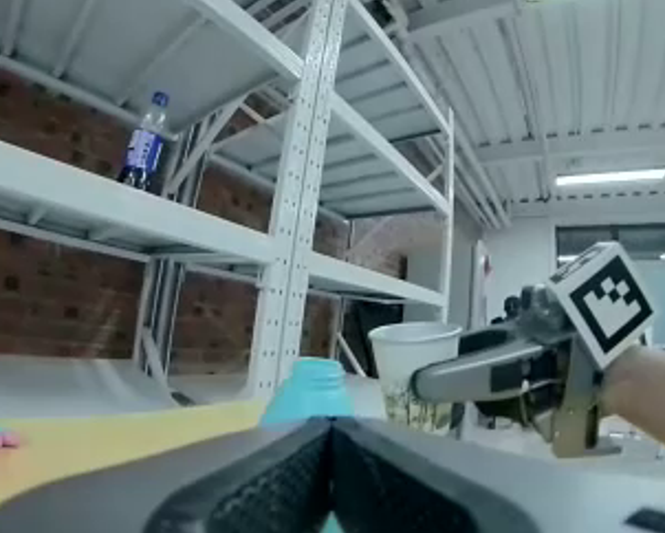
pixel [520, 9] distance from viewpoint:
1.440 m
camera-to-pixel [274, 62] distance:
0.635 m
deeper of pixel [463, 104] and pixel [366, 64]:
pixel [463, 104]
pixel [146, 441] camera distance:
0.311 m
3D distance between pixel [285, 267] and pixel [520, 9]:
2.023 m
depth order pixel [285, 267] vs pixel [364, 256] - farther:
pixel [364, 256]
